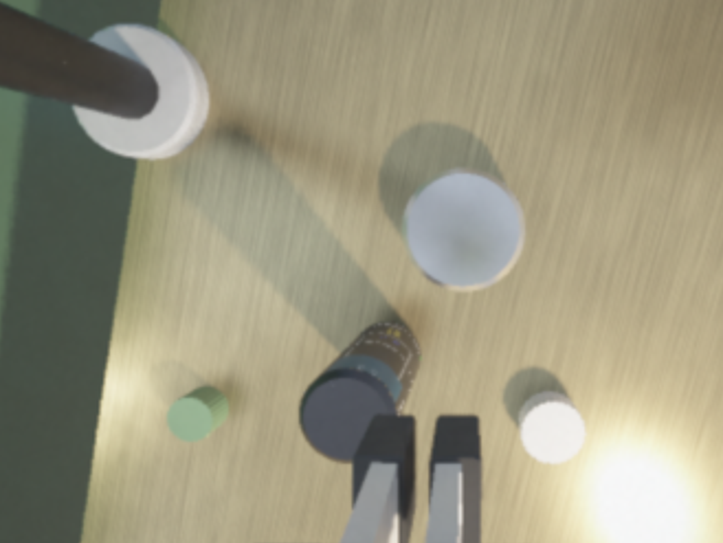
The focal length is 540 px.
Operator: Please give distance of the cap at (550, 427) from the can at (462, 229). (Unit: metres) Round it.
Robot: 0.16
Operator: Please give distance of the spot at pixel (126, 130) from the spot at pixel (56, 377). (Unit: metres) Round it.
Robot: 0.55
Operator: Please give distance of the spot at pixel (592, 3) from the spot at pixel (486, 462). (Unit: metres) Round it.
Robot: 0.35
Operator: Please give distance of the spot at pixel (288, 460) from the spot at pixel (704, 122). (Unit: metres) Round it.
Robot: 0.41
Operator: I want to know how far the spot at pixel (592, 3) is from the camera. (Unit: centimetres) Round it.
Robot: 36
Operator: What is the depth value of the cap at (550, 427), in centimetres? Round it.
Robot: 38
